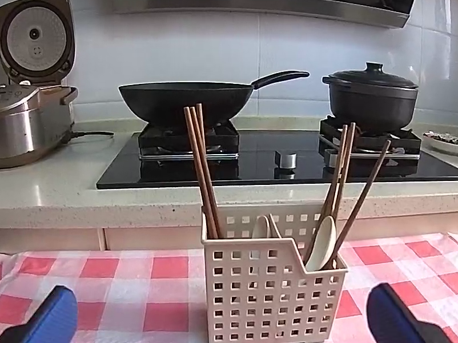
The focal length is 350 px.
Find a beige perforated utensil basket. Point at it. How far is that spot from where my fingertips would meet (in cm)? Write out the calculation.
Where the fingertips would meet: pixel (221, 282), depth ≈ 13.1 cm
Beige perforated utensil basket: pixel (263, 298), depth ≈ 34.5 cm
Ahead = object depth - fingertip depth = 34.5 - 13.1 = 21.4 cm
Right of the fingertips ≈ 4.2 cm
Down from the fingertips ≈ 7.4 cm
Straight-line distance = √(ahead² + right² + down²) = √(21.4² + 4.2² + 7.4²) = 23.0 cm
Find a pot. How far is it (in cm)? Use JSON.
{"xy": [374, 99], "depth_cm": 73.2}
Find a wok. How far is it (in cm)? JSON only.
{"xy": [159, 104], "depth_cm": 69.4}
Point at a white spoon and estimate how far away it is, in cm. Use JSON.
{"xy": [324, 243], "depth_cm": 37.5}
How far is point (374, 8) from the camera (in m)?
0.904
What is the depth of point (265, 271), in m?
0.332
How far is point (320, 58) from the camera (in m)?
1.058
